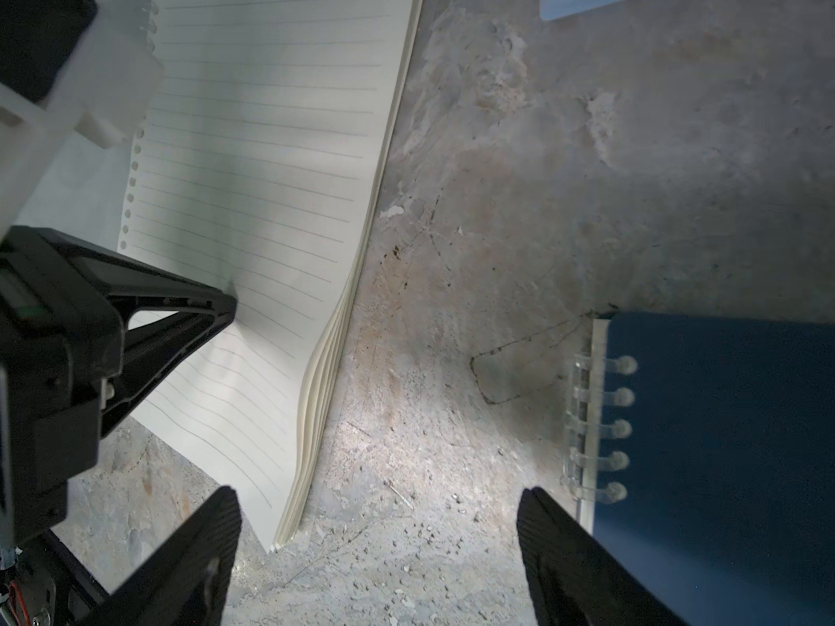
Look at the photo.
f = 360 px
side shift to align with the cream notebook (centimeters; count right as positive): -6.0
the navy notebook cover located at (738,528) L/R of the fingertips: right
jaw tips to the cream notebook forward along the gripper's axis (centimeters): 14.0
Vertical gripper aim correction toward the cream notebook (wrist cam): up
